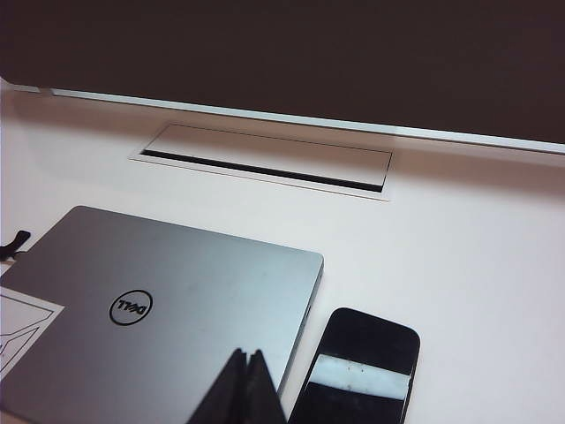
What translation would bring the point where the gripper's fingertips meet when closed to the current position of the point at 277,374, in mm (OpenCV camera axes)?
(1, 95, 229)

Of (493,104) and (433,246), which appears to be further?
(493,104)

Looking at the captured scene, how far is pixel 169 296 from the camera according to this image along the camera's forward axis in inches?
15.41

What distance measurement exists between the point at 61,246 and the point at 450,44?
0.509 m

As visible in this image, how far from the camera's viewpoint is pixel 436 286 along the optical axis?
40.2cm

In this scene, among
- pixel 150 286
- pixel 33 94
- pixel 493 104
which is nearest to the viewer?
pixel 150 286

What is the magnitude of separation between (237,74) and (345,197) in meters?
0.264

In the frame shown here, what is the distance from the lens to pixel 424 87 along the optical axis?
0.532 meters

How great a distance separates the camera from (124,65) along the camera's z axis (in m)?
0.676

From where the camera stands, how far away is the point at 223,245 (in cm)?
43.8

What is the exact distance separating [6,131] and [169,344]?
1.929 feet

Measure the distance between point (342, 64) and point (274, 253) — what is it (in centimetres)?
28.6

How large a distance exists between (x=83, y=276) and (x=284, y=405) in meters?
0.246

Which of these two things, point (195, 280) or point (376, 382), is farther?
point (195, 280)

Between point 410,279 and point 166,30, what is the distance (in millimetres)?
490

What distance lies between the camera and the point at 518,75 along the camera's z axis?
19.03 inches

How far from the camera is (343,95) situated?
581mm

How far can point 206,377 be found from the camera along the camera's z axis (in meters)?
0.328

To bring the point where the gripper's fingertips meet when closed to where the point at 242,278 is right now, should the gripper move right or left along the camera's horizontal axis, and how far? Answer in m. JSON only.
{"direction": "left", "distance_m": 0.036}

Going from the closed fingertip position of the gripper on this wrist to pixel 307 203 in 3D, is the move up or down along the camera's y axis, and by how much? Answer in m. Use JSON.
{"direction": "up", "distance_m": 0.046}

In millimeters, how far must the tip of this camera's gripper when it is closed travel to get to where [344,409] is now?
249

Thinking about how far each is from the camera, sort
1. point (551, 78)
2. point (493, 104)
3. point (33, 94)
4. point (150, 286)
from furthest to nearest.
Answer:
1. point (33, 94)
2. point (493, 104)
3. point (551, 78)
4. point (150, 286)

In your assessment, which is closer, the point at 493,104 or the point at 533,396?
the point at 533,396

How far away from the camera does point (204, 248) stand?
0.435 metres

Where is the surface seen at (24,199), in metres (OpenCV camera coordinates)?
(-0.365, -0.016, 0.558)

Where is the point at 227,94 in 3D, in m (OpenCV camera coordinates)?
(-0.097, -0.188, 0.649)

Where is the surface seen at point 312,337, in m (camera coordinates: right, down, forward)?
(0.022, 0.117, 0.369)
